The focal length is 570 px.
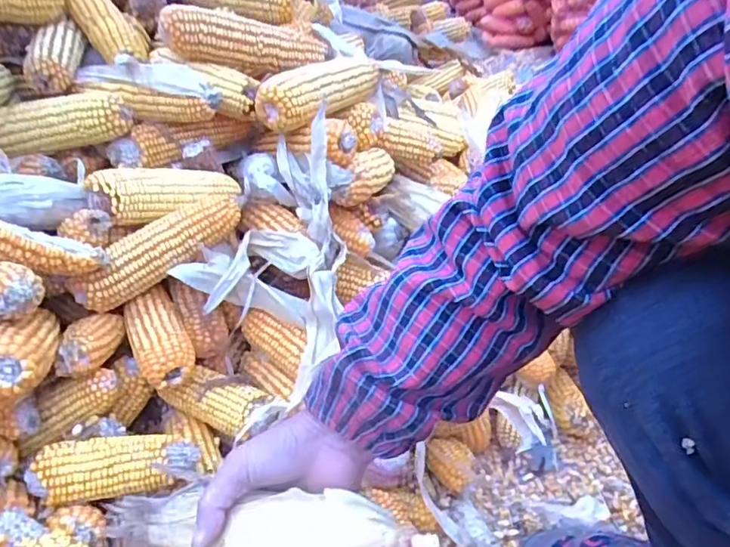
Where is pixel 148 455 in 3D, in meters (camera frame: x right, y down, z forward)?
(-0.179, 0.151, 0.476)

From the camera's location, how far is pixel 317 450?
38.3 cm

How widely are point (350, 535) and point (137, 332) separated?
29.7 cm

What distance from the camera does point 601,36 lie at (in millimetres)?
244

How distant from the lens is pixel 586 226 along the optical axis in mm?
280

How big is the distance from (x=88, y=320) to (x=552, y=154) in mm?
434

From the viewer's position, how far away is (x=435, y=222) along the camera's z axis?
364mm

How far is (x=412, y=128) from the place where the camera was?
2.279 feet

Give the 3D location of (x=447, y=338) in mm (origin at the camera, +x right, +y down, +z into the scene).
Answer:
(52, 41, 358)

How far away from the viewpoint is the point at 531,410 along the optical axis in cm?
50.7

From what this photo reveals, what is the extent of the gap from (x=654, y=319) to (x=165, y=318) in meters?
0.42

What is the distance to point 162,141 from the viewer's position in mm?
576

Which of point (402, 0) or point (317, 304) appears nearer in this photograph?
point (317, 304)

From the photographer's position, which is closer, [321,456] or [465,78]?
[321,456]

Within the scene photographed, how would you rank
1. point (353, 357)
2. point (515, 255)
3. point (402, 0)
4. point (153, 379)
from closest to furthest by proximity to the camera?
point (515, 255)
point (353, 357)
point (153, 379)
point (402, 0)

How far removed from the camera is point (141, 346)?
1.701 ft

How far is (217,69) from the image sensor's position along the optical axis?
0.57 meters

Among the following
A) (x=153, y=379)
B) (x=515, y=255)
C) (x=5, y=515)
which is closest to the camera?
(x=515, y=255)

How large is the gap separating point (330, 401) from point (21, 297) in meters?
0.24

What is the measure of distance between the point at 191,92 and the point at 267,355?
10.59 inches

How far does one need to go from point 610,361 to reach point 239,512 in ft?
0.81

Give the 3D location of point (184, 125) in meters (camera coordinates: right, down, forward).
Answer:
(-0.179, -0.147, 0.569)

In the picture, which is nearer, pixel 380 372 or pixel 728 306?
pixel 728 306
